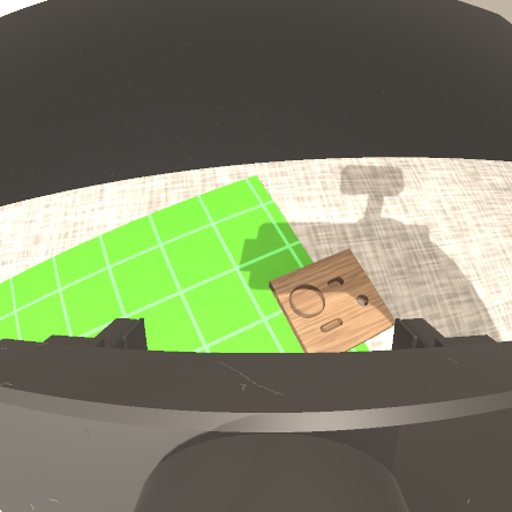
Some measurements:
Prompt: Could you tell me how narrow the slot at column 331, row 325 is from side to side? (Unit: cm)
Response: 0.8

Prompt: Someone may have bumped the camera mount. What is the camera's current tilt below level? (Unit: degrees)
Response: 60

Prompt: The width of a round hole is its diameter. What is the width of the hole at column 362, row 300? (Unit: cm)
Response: 1.2

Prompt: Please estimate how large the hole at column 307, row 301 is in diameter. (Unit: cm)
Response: 3.3

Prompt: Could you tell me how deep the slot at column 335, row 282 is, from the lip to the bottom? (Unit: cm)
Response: 1.0

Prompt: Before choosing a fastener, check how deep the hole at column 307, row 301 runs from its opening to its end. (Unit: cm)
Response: 0.9

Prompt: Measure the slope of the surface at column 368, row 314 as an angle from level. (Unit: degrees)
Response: 0

